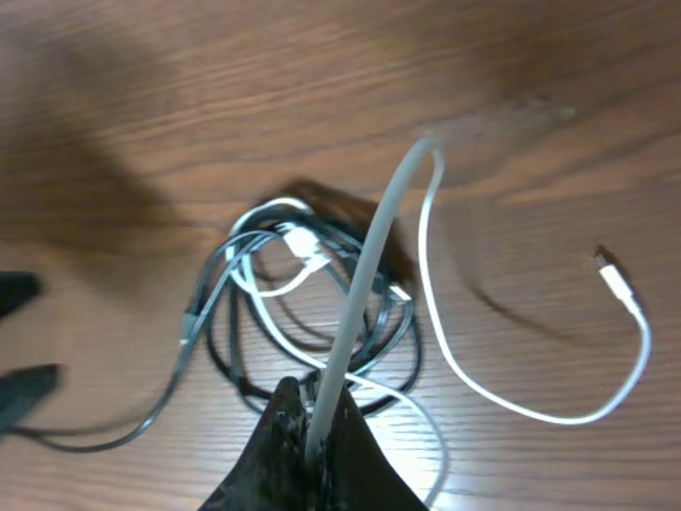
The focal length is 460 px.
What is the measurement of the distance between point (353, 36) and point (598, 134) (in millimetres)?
141

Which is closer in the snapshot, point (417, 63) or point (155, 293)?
point (417, 63)

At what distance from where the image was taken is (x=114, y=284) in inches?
12.07

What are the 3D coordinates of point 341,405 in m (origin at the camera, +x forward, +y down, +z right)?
(0.078, 0.025, 0.000)

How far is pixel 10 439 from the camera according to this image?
0.332 metres

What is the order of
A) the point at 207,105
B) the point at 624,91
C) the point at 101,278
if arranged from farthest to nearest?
1. the point at 101,278
2. the point at 207,105
3. the point at 624,91

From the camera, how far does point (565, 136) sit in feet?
0.818

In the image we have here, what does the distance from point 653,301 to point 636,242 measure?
0.031 metres

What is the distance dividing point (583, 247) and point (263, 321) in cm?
18.4

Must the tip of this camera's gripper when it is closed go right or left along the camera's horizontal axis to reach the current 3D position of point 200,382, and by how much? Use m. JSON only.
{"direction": "left", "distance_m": 0.083}

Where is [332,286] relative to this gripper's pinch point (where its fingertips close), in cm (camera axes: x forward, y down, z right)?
(18.3, -1.6, 0.4)

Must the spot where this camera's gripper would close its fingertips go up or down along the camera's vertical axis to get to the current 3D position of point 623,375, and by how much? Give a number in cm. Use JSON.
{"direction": "down", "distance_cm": 2.7}

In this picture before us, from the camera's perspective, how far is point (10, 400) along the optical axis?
0.627 feet

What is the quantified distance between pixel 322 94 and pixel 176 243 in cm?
13.3

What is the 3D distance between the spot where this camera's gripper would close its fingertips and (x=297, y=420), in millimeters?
22

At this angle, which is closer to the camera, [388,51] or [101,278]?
[388,51]

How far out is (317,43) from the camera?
10.71 inches

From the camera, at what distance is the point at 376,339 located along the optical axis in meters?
0.268

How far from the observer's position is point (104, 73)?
0.301 m

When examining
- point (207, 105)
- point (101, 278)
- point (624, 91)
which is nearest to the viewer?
point (624, 91)

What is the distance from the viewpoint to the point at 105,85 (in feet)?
0.988

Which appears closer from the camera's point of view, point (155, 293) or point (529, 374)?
point (529, 374)

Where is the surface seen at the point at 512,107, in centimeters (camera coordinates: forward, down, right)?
(25.3, -7.9, 9.1)

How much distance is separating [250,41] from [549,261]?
0.708ft

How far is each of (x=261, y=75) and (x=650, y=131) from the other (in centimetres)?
21.1

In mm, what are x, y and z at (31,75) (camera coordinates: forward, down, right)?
(312, -131, -224)

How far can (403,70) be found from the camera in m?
0.263
